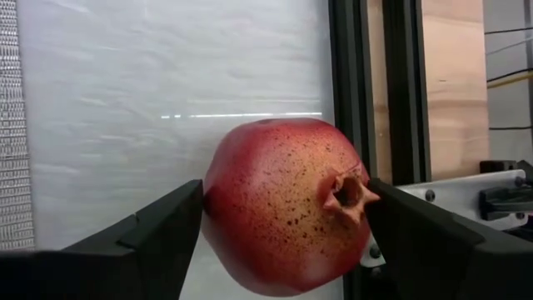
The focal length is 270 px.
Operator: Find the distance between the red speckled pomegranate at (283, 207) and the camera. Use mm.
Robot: 94 millimeters
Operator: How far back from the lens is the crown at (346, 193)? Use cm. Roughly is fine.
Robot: 10 centimeters
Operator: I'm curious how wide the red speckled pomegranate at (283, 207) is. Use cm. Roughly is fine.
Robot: 7 centimeters
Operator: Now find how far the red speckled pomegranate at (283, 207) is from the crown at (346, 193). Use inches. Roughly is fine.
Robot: 1 inch
